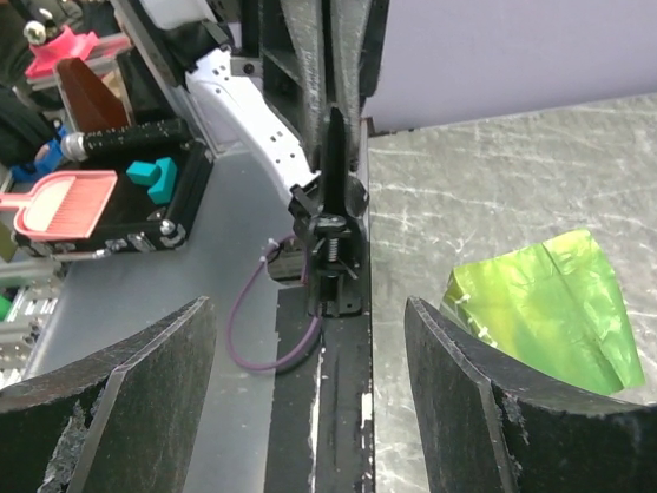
Prompt: From the camera's viewpoint, is the surface at [172, 297] closer in than the surface at [12, 183]? True or false?
Response: True.

Prompt: Can you tell how far the surface at [225, 160] is from the camera? [cm] Leave out the unit.
Response: 84.6

Prompt: How far is the surface at [178, 363] from where the picture was taken? [cm] Leave out the unit.
Response: 11.4

Prompt: The surface at [655, 335] vs the surface at [31, 5], which is nearer the lens?
Response: surface at [655, 335]

